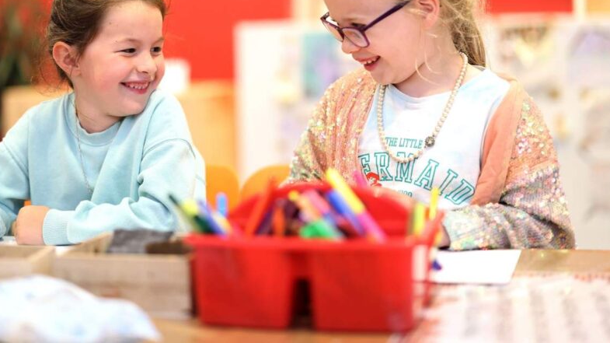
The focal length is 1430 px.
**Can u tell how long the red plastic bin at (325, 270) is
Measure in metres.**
0.22 m

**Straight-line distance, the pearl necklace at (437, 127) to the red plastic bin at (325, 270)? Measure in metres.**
0.57 m

